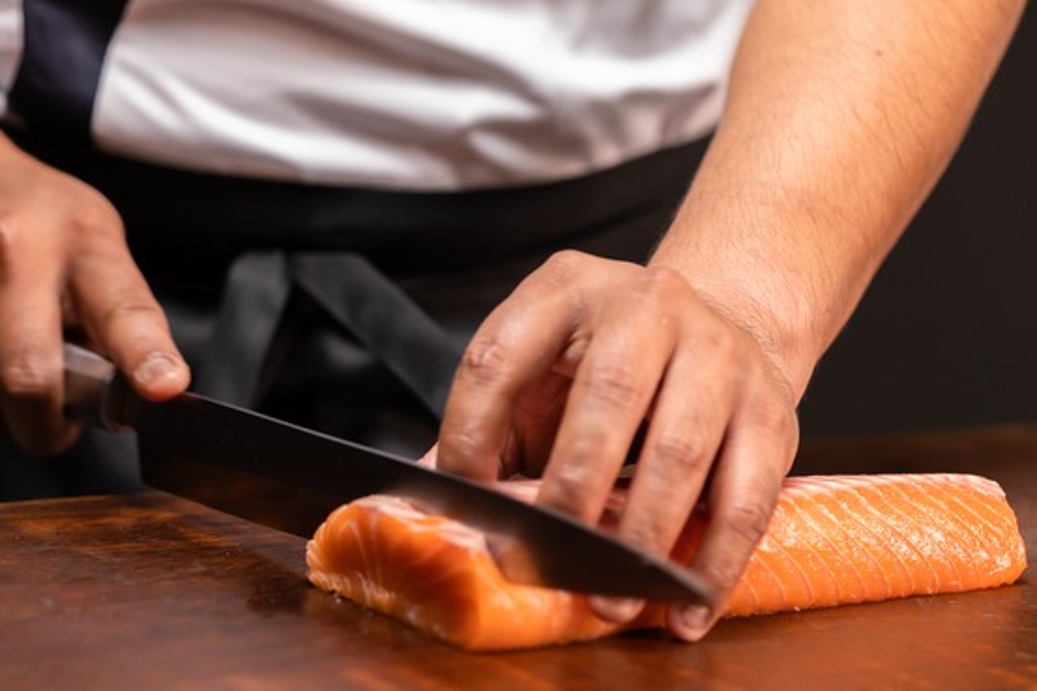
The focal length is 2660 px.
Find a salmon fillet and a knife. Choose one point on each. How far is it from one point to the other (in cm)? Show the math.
Salmon fillet: at (779, 575), depth ≈ 81.7 cm
Knife: at (350, 472), depth ≈ 83.6 cm
Offset across the image ≈ 13.5 cm
Depth offset = 83.6 − 81.7 = 1.9 cm
Straight-line distance = √(offset across the image² + depth offset²) = √(13.5² + 1.9²) = 13.6 cm
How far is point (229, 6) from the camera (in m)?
1.006
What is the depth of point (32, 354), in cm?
91.8
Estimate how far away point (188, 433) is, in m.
0.891
